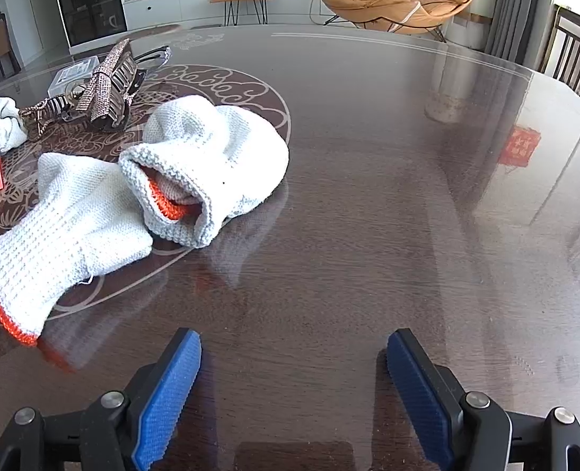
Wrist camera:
Question: I'd like the distance from the camera to the point at (450, 56). Answer in m. Leave out the unit.
Answer: 0.360

Question: Could you check which is nearer to the camera, the point at (543, 322) or the point at (134, 403)?
Answer: point at (134, 403)

Question: What's the camera's distance to the point at (45, 250)? Answer in m. Leave out the unit.
Answer: 0.108

Question: Which of the two, the point at (313, 464) or the point at (565, 230), is further from the camera?
Answer: point at (565, 230)

